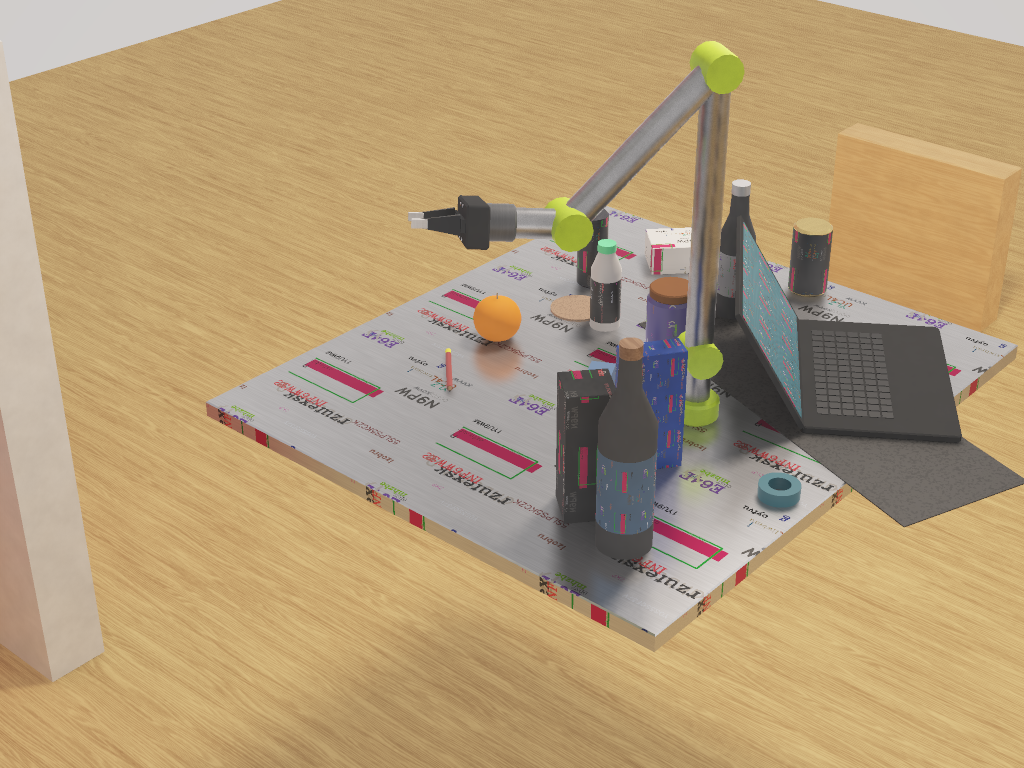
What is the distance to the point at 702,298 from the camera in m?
2.282

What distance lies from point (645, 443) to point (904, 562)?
1.823m

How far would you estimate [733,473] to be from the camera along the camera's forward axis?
89.31 inches

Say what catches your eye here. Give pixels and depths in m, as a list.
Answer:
- box (579,440): 2.099 m
- can (810,257): 2.697 m

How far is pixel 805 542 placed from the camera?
3.717 metres

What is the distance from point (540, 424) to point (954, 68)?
4.719 m

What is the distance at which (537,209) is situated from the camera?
2.124 m

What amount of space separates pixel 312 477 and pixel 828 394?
1.825 m

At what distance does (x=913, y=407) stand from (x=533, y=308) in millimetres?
663

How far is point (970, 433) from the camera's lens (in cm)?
412.6

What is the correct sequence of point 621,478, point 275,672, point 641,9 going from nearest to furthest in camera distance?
point 621,478 < point 275,672 < point 641,9

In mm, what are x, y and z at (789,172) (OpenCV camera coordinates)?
(970, -739, 5616)

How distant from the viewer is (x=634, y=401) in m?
1.995

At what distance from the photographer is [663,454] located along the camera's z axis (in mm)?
2267

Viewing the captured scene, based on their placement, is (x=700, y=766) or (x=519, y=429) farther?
(x=700, y=766)

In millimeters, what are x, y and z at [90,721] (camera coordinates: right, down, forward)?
(-840, 673, 3202)

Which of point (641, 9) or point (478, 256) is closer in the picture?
point (478, 256)

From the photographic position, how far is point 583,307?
2700mm
